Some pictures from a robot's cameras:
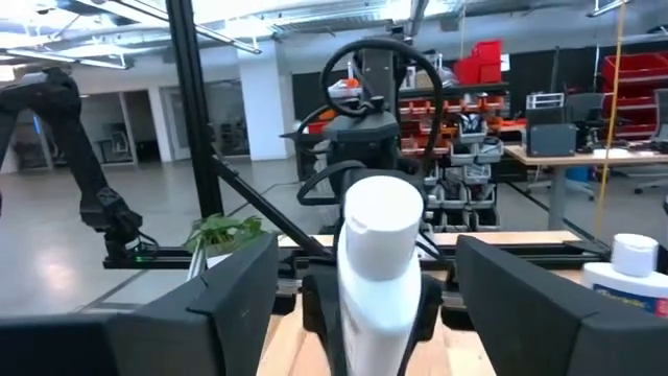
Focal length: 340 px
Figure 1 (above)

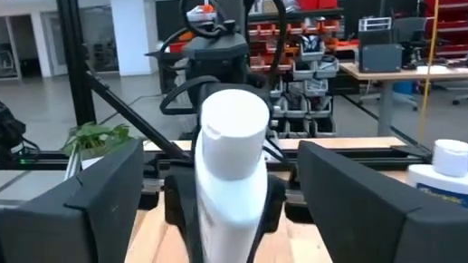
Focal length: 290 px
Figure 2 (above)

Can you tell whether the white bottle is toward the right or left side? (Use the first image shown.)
Right.
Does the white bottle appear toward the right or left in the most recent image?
Right.
